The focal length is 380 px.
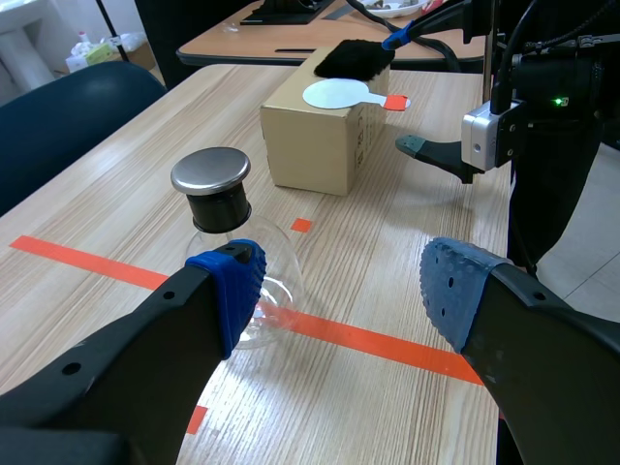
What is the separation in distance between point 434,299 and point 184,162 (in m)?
0.181

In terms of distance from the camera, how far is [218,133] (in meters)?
0.587

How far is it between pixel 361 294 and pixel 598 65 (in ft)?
0.825

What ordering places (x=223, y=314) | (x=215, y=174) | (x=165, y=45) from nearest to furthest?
(x=223, y=314), (x=215, y=174), (x=165, y=45)

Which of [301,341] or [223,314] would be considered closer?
[223,314]

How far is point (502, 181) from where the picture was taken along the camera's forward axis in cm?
43.6

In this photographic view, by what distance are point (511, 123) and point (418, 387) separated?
0.202 m

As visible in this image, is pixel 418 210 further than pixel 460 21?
Yes

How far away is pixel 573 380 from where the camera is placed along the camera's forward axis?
0.077 metres

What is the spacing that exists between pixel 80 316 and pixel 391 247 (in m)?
0.308

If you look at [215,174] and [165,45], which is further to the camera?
[165,45]

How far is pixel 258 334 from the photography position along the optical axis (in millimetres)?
326

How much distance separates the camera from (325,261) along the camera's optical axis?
1.243ft

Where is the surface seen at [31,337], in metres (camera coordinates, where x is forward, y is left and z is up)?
(0.349, 0.261, -0.090)

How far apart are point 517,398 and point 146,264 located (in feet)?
1.255

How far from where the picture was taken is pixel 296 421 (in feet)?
0.895

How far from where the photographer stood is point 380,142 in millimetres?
519

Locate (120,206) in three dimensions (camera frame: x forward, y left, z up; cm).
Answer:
(47.9, 24.3, 4.2)

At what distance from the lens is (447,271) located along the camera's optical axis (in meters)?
0.122

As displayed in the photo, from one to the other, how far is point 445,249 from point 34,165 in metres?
0.647

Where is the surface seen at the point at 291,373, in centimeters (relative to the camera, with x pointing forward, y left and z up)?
(29.9, 1.7, -10.5)

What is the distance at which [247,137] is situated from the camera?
568mm

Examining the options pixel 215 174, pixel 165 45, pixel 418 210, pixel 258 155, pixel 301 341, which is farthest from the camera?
pixel 165 45
